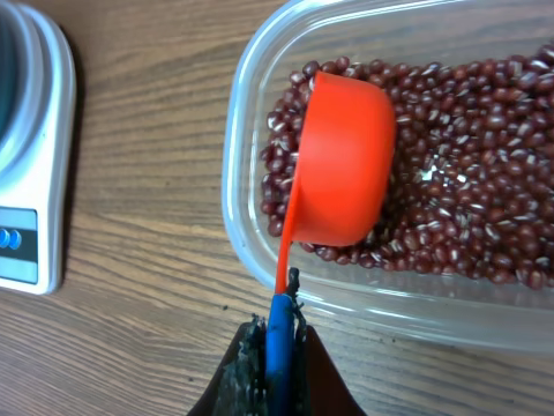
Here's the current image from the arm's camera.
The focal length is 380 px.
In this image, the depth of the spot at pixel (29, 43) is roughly 265mm.
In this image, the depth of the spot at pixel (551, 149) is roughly 135mm.
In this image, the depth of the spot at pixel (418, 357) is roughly 177mm.
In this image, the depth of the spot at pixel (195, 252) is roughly 237mm.
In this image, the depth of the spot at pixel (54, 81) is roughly 273mm.
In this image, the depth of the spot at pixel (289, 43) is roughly 145mm.
